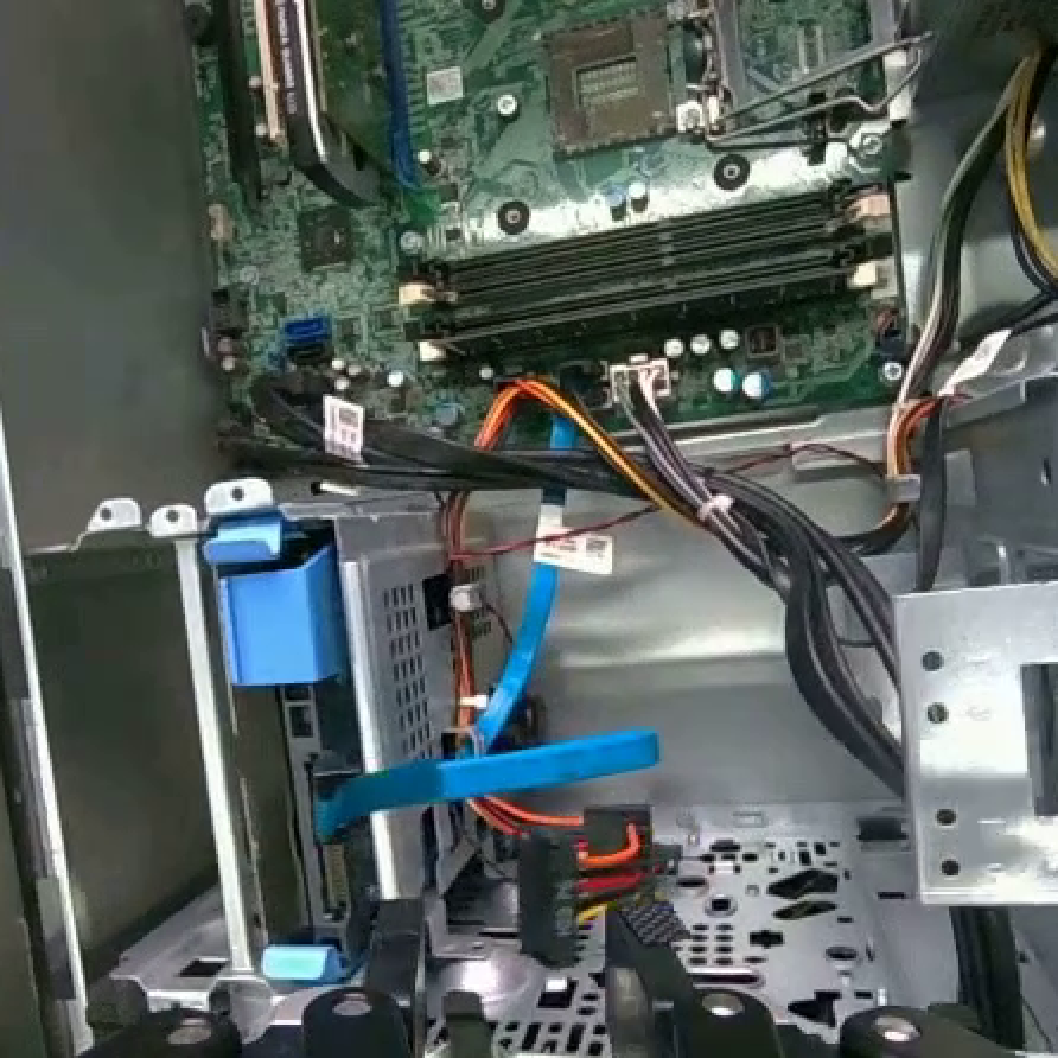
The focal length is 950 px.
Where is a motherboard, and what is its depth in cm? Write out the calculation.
Location: (489, 190)
Endpoints: (209, 218), (893, 218)
Span in the image = 893 - 209 = 684 px
Real span ≈ 24.1 cm
Depth = focal length · real span / span in the image = 950 · 24.1 / 684 = 33.5 cm
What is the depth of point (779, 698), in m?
0.34
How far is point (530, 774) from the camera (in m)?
0.19
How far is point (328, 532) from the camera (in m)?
0.23
